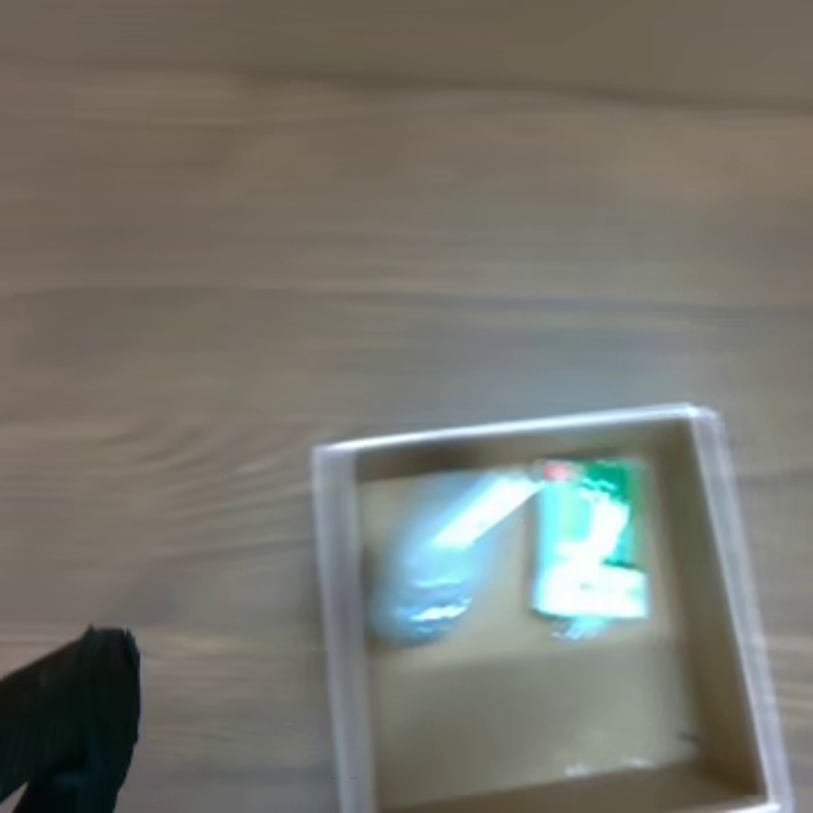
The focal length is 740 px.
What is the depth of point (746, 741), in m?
0.40
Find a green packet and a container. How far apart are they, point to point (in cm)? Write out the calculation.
Green packet: at (590, 579), depth ≈ 43.8 cm
Container: at (495, 721), depth ≈ 41.3 cm
Gap in the image plane ≈ 9.4 cm
Depth gap = 43.8 − 41.3 = 2.5 cm
Straight-line distance = √(gap in the image plane² + depth gap²) = √(9.4² + 2.5²) = 9.7 cm
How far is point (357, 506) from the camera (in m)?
0.44
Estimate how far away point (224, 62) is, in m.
0.51
